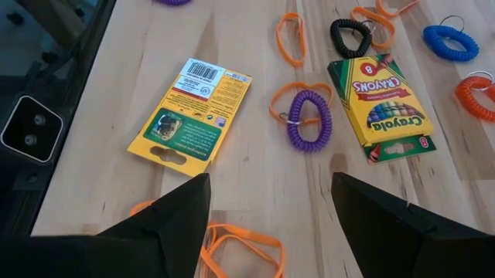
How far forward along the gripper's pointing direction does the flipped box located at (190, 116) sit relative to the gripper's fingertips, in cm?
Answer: About 12.7 centimeters.
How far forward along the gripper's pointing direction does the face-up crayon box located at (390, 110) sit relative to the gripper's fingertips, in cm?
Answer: About 13.9 centimeters.
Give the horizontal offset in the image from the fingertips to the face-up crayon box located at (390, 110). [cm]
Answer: Right by 12.2 centimeters.
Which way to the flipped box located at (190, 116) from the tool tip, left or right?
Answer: Left.
